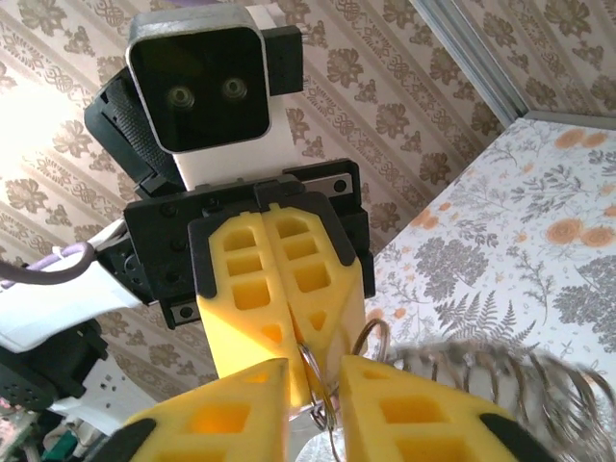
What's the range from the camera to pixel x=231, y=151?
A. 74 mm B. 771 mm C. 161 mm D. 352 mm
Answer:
C
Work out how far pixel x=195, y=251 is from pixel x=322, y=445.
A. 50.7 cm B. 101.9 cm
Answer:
A
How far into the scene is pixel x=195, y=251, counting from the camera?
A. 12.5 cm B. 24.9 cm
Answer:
A
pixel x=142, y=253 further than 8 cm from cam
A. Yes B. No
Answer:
A
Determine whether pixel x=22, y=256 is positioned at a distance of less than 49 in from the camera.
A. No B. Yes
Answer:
B
